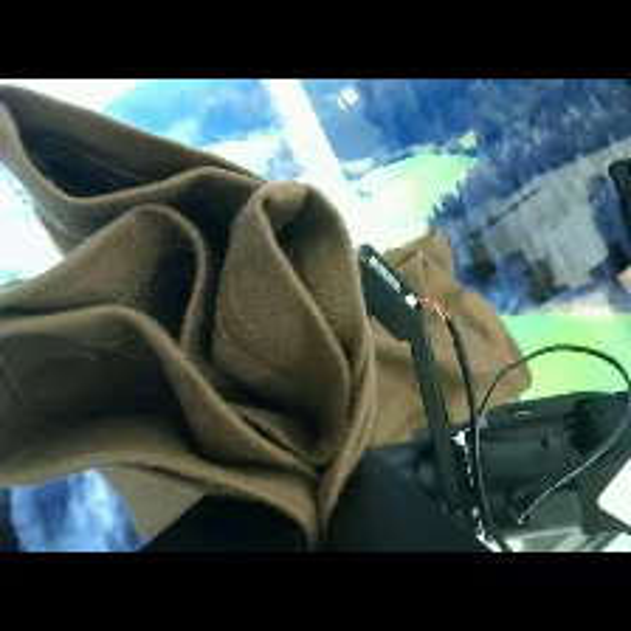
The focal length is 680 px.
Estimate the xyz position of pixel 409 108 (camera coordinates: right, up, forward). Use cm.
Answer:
(11.6, 22.0, 67.9)

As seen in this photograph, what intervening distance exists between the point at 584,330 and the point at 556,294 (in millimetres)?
47

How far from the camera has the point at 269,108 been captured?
1.941ft

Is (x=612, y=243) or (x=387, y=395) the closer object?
(x=387, y=395)

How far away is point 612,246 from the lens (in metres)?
0.751

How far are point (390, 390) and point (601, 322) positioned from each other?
293 millimetres

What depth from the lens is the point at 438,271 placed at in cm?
61.2

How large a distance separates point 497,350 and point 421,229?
13.1cm

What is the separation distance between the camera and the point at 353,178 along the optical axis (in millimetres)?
611

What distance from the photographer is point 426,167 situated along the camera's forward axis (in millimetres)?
660

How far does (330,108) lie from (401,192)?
0.102 metres

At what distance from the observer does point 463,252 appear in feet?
2.109

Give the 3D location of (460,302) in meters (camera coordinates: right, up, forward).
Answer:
(0.150, 0.022, 0.612)

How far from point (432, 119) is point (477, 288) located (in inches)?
7.35

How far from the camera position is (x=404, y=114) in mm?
672

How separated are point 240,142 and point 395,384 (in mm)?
238

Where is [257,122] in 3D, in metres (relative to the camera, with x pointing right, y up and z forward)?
(-0.032, 0.176, 0.581)

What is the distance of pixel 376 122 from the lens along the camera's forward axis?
64.8 cm

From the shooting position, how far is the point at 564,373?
64.9 centimetres
